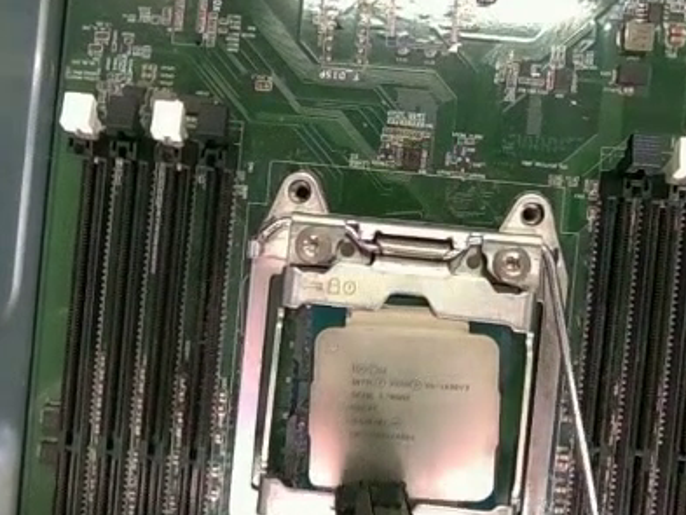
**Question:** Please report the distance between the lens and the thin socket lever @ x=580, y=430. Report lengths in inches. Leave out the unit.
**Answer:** 6.6

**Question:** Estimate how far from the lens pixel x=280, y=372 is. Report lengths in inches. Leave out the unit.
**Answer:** 6.7

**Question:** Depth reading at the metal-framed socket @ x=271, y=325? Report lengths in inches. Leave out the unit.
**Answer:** 6.6

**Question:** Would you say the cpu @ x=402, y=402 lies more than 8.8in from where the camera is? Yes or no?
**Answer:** No

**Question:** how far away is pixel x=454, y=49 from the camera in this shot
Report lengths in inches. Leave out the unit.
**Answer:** 6.5

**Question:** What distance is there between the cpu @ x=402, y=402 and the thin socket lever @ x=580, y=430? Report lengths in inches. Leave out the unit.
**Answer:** 1.7

